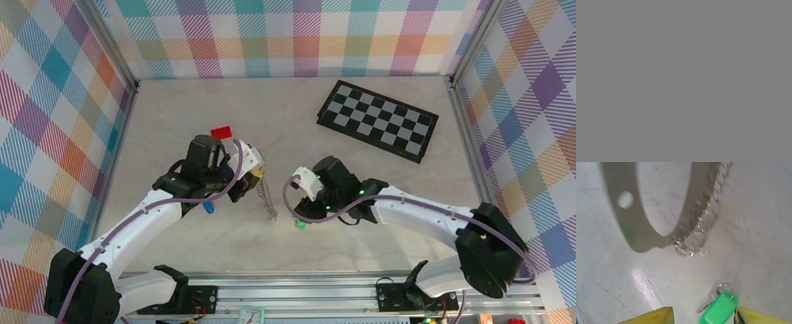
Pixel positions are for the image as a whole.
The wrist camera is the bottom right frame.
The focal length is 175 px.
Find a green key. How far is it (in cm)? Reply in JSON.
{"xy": [717, 311], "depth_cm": 17.5}
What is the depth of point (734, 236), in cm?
19.5
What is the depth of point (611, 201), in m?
0.24
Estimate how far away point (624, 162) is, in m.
0.25
